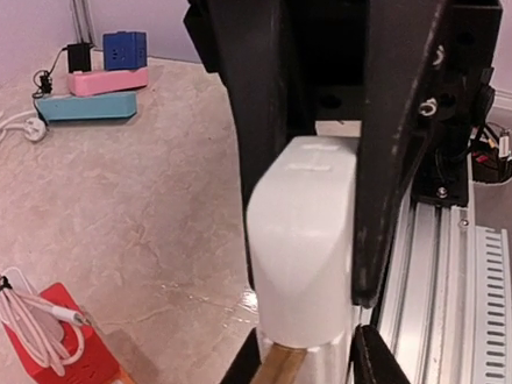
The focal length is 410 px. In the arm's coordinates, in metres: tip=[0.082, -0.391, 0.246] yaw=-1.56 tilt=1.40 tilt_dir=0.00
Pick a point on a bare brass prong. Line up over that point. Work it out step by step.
Bare brass prong: pixel (277, 382)
Where the gripper would land: (312, 341)
Gap right in the picture ≈ -0.008 m
Gap up in the picture ≈ -0.021 m
Picture right, in the arm's axes = (cos(yaw), sin(yaw)) = (cos(-1.56), sin(-1.56)) = (0.011, -1.000)
Picture up, in the arm's axes = (-sin(yaw), cos(yaw)) = (1.000, 0.011)
Move = gap right × picture right + gap up × picture up = -0.008 × (0.011, -1.000) + (-0.021) × (1.000, 0.011) = (-0.021, 0.008) m
Target = tip + move = (0.082, -0.391) + (-0.021, 0.008) = (0.061, -0.383) m
Length of the move = √((-0.021)² + 0.008²) = 0.022 m
Already lined up (within 0.02 m)? 0.022 ≥ 0.02, so no
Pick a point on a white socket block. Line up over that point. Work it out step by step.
White socket block: pixel (297, 230)
Where the gripper would land: (312, 341)
Gap right in the picture ≈ -0.005 m
Gap up in the picture ≈ -0.005 m (as if seen from straight overhead; perspective puts the point's pixel above the landing spot)
Picture right, in the arm's axes = (cos(yaw), sin(yaw)) = (cos(-1.56), sin(-1.56)) = (0.011, -1.000)
Picture up, in the arm's axes = (-sin(yaw), cos(yaw)) = (1.000, 0.011)
Move = gap right × picture right + gap up × picture up = -0.005 × (0.011, -1.000) + (-0.005) × (1.000, 0.011) = (-0.005, 0.005) m
Target = tip + move = (0.082, -0.391) + (-0.005, 0.005) = (0.077, -0.386) m
Length of the move = √((-0.005)² + 0.005²) = 0.007 m
Already lined up (within 0.02 m)? 0.007 < 0.02, so yes
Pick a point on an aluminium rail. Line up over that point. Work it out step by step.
Aluminium rail: pixel (446, 300)
Where the gripper would land: (312, 341)
Gap right in the picture ≈ 0.141 m
Gap up in the picture ≈ 0.148 m
Picture right, in the arm's axes = (cos(yaw), sin(yaw)) = (cos(-1.56), sin(-1.56)) = (0.011, -1.000)
Picture up, in the arm's axes = (-sin(yaw), cos(yaw)) = (1.000, 0.011)
Move = gap right × picture right + gap up × picture up = 0.141 × (0.011, -1.000) + 0.148 × (1.000, 0.011) = (0.150, -0.139) m
Target = tip + move = (0.082, -0.391) + (0.150, -0.139) = (0.232, -0.530) m
Length of the move = √(0.150² + (-0.139)²) = 0.205 m
Already lined up (within 0.02 m)? 0.205 ≥ 0.02, so no
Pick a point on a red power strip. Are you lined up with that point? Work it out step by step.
Red power strip: pixel (76, 377)
Where the gripper would land: (312, 341)
Gap right in the picture ≈ -0.156 m
Gap up in the picture ≈ 0.038 m (as if seen from straight overhead; perspective puts the point's pixel below the landing spot)
Picture right, in the arm's axes = (cos(yaw), sin(yaw)) = (cos(-1.56), sin(-1.56)) = (0.011, -1.000)
Picture up, in the arm's axes = (-sin(yaw), cos(yaw)) = (1.000, 0.011)
Move = gap right × picture right + gap up × picture up = -0.156 × (0.011, -1.000) + 0.038 × (1.000, 0.011) = (0.036, 0.156) m
Target = tip + move = (0.082, -0.391) + (0.036, 0.156) = (0.118, -0.235) m
Length of the move = √(0.036² + 0.156²) = 0.160 m
Lined up (within 0.02 m)? 0.160 ≥ 0.02, so no
